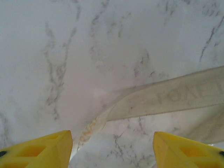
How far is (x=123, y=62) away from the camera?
0.10m

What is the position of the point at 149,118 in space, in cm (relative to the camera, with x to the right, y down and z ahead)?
(3.2, 2.9, 11.7)

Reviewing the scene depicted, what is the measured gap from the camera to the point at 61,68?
0.12m

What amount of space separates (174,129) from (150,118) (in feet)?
0.07

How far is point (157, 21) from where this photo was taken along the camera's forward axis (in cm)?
8.7

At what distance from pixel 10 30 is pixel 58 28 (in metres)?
0.05

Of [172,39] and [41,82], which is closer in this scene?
[172,39]

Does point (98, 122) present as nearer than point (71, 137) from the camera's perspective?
No

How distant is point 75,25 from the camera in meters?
0.10

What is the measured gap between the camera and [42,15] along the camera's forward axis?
0.11 m

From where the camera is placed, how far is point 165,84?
0.333 ft

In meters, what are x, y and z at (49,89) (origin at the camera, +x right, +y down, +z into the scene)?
(-0.062, 0.004, 0.136)

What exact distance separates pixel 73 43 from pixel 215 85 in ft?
0.35

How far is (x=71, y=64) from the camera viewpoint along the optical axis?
0.384ft

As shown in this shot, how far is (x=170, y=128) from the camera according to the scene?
0.12m

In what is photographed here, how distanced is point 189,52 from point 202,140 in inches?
2.78
